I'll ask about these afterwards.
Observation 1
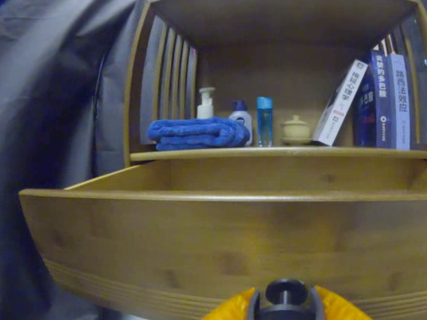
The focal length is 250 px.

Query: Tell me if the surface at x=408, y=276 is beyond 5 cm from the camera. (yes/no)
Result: yes
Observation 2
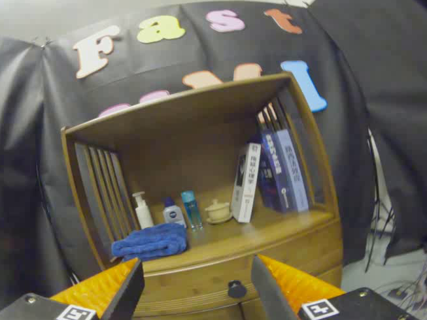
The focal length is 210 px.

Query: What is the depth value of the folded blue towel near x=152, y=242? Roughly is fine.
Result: 43 cm
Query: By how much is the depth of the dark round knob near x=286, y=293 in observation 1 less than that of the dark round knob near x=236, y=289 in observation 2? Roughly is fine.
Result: 22 cm
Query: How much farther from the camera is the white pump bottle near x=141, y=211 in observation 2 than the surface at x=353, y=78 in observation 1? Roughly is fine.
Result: 18 cm
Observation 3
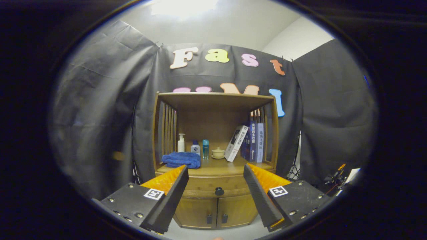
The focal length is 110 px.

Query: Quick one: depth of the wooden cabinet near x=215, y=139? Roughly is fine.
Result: 77 cm
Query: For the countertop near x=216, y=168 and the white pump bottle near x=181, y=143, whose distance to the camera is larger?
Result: the white pump bottle
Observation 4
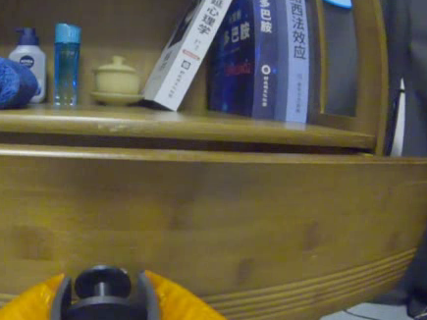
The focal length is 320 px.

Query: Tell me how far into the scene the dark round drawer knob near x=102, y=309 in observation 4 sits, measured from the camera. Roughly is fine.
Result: 11 cm
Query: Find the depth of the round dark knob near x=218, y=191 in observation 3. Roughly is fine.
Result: 34 cm
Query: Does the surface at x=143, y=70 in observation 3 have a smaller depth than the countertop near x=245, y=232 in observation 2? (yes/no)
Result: no
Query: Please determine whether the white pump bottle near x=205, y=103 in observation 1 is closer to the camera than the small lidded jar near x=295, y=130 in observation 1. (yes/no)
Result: no
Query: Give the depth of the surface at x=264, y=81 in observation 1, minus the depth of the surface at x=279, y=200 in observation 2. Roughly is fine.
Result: 12 cm
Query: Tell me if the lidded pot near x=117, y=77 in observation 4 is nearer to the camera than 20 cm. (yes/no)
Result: no
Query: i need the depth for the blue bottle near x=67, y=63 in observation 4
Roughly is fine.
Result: 42 cm
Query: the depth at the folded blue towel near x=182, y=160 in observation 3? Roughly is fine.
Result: 45 cm
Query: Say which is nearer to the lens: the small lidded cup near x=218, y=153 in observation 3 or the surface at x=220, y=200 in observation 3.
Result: the surface at x=220, y=200 in observation 3
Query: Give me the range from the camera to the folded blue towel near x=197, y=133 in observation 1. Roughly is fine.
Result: 43 cm
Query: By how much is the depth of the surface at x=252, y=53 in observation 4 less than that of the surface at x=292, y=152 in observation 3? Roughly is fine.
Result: 49 cm
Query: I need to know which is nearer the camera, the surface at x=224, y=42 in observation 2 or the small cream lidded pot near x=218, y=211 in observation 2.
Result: the small cream lidded pot near x=218, y=211 in observation 2
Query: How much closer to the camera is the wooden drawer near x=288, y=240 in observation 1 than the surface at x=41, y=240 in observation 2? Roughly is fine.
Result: 46 cm
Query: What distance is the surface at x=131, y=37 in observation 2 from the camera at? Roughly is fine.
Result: 83 cm
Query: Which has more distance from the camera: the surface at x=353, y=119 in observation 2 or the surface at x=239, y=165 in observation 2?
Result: the surface at x=353, y=119 in observation 2
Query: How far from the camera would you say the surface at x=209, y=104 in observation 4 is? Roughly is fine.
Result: 56 cm
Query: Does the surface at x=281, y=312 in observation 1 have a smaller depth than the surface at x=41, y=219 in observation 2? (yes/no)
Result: yes
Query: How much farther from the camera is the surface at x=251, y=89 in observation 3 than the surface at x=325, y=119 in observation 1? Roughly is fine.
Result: 32 cm
